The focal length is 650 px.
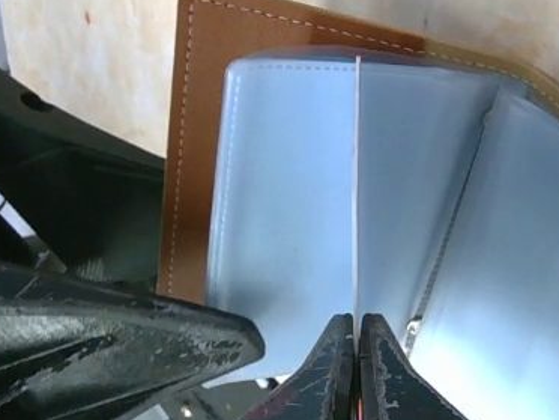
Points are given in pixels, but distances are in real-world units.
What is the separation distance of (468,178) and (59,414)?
0.405 feet

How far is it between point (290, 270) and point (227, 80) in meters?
0.048

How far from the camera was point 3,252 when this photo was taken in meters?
0.219

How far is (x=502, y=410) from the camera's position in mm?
149

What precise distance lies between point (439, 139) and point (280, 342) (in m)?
0.068

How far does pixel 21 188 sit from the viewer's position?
8.35 inches

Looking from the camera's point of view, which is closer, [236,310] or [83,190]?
[236,310]

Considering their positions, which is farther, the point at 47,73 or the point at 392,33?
the point at 47,73

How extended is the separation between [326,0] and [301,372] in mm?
141

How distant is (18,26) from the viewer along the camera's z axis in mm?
568

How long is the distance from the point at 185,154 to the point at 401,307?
7.0 centimetres

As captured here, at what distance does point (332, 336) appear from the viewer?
125mm

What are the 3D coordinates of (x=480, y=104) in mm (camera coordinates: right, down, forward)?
(44, -23, 139)

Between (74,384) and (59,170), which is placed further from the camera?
(59,170)

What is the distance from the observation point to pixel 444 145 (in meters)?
0.141

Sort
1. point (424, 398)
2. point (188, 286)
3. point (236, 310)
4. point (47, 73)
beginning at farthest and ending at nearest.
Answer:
point (47, 73) > point (188, 286) > point (236, 310) > point (424, 398)

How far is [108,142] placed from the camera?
0.207 metres

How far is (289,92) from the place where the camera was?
0.464ft

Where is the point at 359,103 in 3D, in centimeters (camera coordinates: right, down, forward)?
(1.7, -2.2, 13.5)

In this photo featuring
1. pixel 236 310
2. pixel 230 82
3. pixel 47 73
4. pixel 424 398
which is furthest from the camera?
pixel 47 73

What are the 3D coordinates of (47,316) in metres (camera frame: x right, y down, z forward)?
(-0.053, 0.025, 0.159)

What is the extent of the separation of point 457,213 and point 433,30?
5.4 cm

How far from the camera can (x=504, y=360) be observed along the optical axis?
0.147 metres
